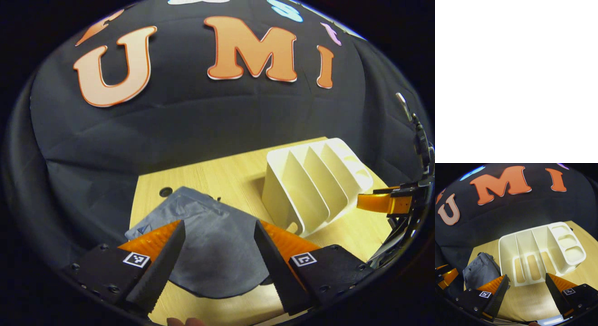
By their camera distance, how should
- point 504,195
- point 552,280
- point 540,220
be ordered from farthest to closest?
point 540,220
point 504,195
point 552,280

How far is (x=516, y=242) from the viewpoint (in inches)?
14.91

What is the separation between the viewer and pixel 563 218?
0.515 m

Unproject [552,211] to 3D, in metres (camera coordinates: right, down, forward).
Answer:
(0.279, -0.301, 0.466)

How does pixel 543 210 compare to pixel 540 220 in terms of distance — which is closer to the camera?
pixel 543 210

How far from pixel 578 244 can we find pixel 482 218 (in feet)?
1.963

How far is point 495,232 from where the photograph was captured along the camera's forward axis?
0.579 metres

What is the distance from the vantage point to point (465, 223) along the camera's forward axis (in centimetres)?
44.3

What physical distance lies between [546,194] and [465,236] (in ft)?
2.426

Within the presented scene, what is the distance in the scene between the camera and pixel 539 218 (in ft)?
1.717

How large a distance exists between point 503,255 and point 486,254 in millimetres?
251

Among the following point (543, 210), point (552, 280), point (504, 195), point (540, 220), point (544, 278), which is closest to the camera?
point (552, 280)

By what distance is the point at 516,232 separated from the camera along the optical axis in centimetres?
34.2

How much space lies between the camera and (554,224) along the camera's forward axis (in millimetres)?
304

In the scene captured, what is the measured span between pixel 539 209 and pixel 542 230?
0.244 metres

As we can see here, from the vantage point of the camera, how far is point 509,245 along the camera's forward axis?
38.8cm

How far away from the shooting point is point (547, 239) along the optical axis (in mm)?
382

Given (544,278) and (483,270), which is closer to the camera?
(544,278)

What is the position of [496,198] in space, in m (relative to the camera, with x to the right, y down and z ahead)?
(-0.134, -0.329, 0.355)

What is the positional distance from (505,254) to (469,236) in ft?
1.380

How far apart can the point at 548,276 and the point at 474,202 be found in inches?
22.28

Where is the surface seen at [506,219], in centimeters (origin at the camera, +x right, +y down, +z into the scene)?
(-7.7, -21.0, 50.1)

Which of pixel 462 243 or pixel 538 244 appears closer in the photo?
pixel 538 244
